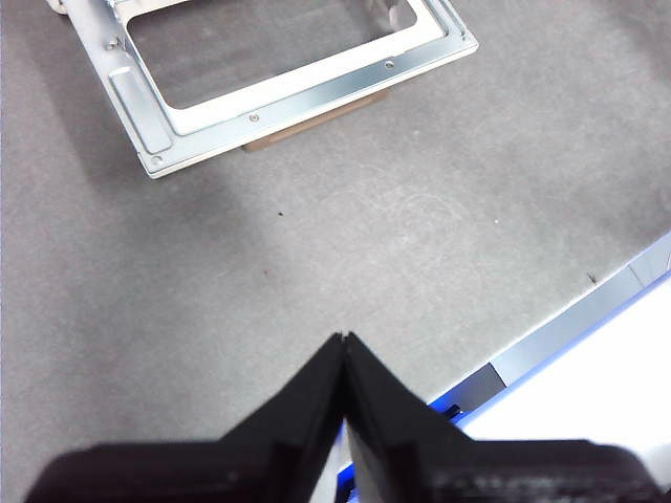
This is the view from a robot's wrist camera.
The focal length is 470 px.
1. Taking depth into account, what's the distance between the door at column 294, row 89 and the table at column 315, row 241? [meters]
0.121 m.
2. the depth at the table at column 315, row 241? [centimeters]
38.0 cm.
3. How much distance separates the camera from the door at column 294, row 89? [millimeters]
375 mm.
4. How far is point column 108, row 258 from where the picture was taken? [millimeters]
348 mm.
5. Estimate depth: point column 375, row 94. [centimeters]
42.9 cm.
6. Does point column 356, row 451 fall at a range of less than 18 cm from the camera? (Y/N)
Y.
